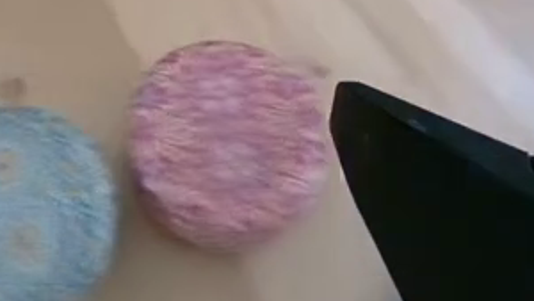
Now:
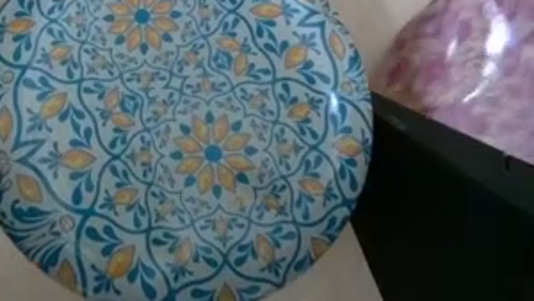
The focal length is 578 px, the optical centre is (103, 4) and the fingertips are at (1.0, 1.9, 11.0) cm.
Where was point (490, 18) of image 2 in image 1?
[181, 83]
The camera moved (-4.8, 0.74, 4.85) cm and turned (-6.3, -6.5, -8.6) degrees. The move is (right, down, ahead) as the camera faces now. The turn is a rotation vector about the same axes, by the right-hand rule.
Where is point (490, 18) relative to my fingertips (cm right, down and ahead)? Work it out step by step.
Same point in image 1: (181, 83)
Lens distortion: small
Corrected for the turn = (181, 83) rotated by (6.3, 6.5, 8.6) degrees = (240, 36)
Shift in x = 240 - 490 = -250 px
Pixels from centre = 240 - 103 = 137 px
Depth = (focal length · move right - pixels from centre · move ahead) / shift = (578 · (-4.8) - 137 · 4.85) / (-250) = (-2774.4 - 664.45) / (-250) = -3438.85 / (-250) = 13.8 cm
Right of the camera = (x - centre x) · depth / focal length = (490 - 103) · 13.8 / 578 = 9.2 cm
Down from the camera = (y - centre y) · depth / focal length = (18 - 4) · 13.8 / 578 = 0.3 cm
Offset = (right, down, depth) - fingertips = (9.2, 0.3, 13.8) - (1.0, 1.9, 11.0) = (8.2, -1.6, 2.8) cm
Would the fingertips close on that exact spot? no
